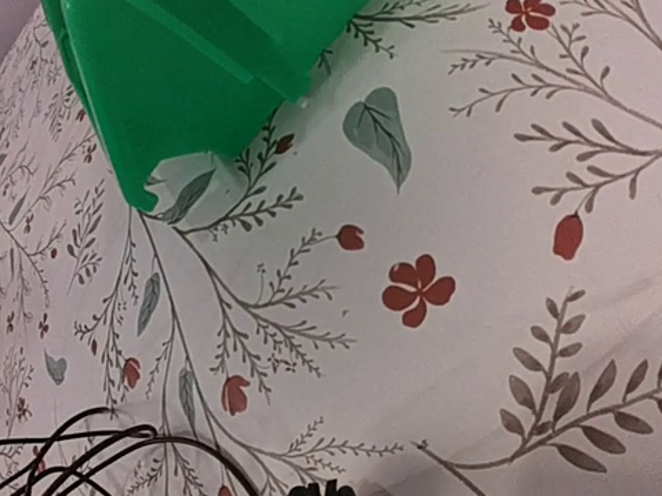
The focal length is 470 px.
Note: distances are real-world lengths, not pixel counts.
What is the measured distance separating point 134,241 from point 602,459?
0.17 m

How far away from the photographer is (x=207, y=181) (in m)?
0.16

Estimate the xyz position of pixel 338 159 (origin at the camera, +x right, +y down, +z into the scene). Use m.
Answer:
(0.002, -0.025, 0.130)

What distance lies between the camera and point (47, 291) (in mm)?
212

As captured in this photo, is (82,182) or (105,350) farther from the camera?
(82,182)

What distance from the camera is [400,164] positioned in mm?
119

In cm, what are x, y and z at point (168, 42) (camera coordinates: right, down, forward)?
(-4.0, -5.1, 10.4)

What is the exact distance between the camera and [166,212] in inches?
6.63

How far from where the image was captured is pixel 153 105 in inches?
4.50

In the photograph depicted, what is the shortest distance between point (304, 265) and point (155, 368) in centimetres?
6.8

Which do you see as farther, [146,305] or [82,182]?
[82,182]

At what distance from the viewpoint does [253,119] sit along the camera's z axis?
0.14m

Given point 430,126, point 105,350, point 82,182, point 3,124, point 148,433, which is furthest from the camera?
point 3,124

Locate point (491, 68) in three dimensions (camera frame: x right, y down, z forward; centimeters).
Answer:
(4.2, -4.7, 11.2)

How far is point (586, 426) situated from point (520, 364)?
1.9 centimetres

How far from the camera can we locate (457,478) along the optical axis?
0.294ft

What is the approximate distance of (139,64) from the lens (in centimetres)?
10.3

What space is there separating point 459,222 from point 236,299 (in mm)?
69

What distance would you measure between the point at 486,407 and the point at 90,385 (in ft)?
0.51

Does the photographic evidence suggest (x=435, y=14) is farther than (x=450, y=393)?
Yes

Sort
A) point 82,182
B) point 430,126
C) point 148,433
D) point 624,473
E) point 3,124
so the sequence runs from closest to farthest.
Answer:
point 624,473
point 430,126
point 148,433
point 82,182
point 3,124

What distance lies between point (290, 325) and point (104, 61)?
0.08 m

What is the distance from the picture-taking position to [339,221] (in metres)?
0.12
